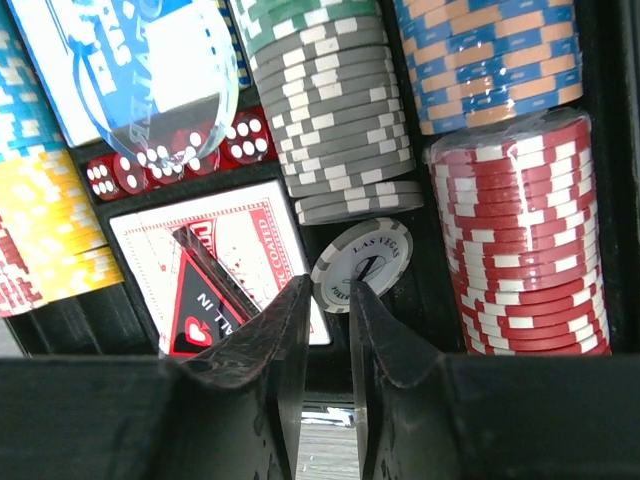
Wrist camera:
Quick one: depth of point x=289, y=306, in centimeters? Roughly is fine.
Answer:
Around 11 centimeters
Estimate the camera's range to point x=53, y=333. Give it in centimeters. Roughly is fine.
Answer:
Around 25 centimeters
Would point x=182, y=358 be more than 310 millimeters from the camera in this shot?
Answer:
No
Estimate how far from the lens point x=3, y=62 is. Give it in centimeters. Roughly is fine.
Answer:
Around 17 centimeters
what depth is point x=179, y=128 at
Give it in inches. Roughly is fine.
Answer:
Around 6 inches
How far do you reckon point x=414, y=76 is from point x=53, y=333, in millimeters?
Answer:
Around 247 millimeters
